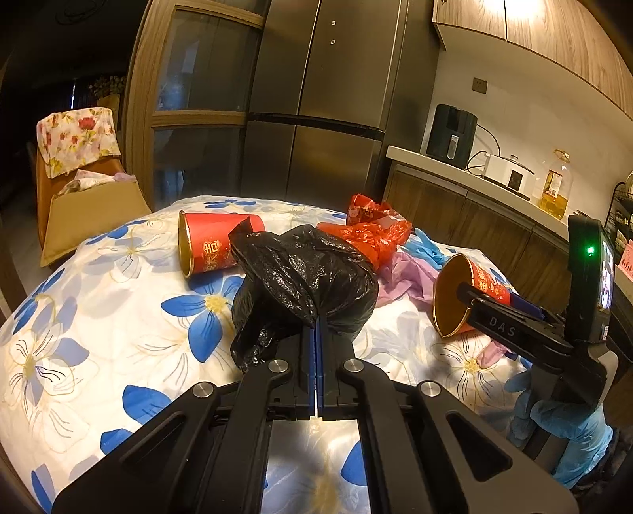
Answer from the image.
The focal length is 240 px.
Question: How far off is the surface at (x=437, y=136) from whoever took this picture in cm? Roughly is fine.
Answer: I'd estimate 95 centimeters.

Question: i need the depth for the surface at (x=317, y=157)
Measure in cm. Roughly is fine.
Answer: It's roughly 90 centimeters from the lens.

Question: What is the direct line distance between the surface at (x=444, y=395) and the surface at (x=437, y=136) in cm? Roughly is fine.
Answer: Estimated: 121 centimeters.

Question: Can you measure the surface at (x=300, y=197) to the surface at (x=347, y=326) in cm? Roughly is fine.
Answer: Approximately 94 centimeters.

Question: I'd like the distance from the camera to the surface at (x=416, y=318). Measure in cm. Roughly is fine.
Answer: 24 centimeters.

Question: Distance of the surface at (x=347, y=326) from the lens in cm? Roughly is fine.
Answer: 13 centimeters.

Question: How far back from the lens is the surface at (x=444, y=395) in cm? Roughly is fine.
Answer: Maybe 6 centimeters.

